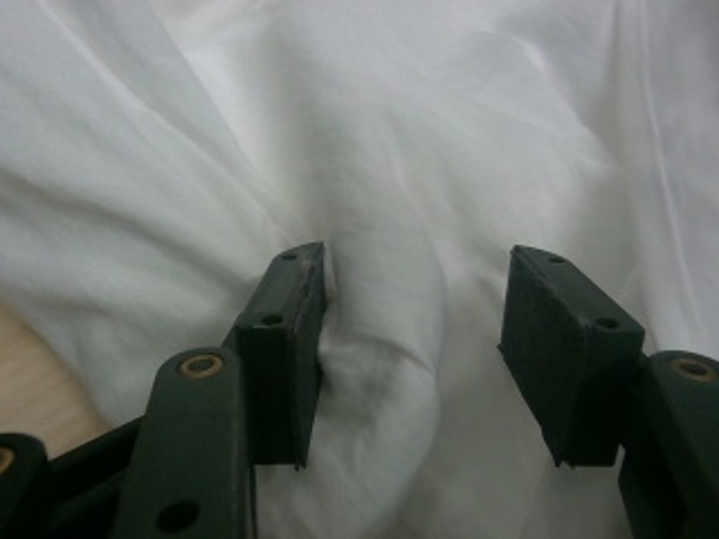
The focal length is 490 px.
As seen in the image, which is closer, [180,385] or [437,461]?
[180,385]

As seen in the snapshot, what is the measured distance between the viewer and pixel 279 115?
0.488ft

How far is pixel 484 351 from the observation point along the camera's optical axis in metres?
0.114

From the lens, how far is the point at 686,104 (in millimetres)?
173

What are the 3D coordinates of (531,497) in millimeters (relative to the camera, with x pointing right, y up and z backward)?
(34, -45, -95)

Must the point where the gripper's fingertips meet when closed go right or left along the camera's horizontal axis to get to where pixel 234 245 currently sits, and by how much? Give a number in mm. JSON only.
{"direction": "left", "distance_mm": 42}

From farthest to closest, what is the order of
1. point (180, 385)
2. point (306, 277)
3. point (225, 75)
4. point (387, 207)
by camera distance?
1. point (225, 75)
2. point (387, 207)
3. point (306, 277)
4. point (180, 385)

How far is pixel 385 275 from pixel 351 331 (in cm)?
1.5

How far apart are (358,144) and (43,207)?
7.7cm

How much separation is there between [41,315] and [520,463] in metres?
0.103

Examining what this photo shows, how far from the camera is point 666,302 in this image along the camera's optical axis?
0.414ft

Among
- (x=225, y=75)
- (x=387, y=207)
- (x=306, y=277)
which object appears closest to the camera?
(x=306, y=277)

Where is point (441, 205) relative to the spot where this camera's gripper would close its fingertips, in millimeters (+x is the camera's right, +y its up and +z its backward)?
(10, 20, -27)

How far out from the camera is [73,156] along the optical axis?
112 millimetres

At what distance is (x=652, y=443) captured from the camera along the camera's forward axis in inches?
2.61

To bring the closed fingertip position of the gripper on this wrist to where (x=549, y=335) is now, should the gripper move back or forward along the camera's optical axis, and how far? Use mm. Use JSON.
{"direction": "back", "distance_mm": 28}

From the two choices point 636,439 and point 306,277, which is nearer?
point 636,439

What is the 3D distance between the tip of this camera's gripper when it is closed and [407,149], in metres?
0.050

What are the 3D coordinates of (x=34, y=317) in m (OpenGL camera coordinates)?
(-0.067, -0.010, -0.102)

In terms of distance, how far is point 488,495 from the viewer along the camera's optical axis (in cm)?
9.7

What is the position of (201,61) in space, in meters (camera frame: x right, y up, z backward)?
(-0.051, 0.067, -0.158)

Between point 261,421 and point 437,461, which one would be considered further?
point 437,461

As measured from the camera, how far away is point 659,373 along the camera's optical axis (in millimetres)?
67

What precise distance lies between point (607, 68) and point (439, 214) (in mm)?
97

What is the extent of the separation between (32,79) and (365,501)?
4.73 inches

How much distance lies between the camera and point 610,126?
6.48 inches
